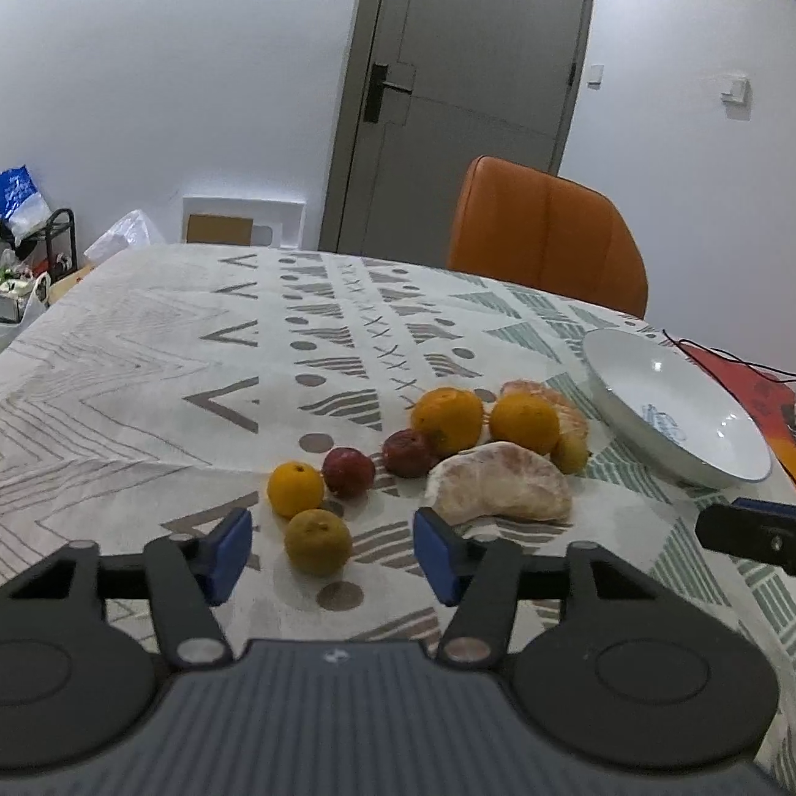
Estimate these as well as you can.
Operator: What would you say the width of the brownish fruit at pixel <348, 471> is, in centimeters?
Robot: Something like 2.6 cm.
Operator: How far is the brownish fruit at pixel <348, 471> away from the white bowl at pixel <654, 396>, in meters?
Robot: ~0.331 m
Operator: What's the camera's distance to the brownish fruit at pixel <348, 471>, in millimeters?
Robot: About 209 mm from the camera.
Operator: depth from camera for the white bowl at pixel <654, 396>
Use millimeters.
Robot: The white bowl at pixel <654, 396> sits about 354 mm away.
